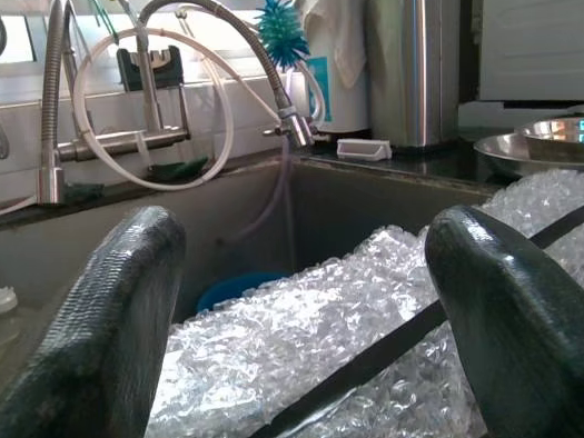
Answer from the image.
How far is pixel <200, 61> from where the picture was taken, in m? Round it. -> Approximately 0.67 m.
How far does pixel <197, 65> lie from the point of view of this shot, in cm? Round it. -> Approximately 67 cm.
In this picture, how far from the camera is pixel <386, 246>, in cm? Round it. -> Approximately 26 cm.
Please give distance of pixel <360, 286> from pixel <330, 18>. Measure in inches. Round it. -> Approximately 21 in.
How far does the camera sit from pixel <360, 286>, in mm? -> Approximately 225 mm.
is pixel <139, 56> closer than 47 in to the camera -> Yes.
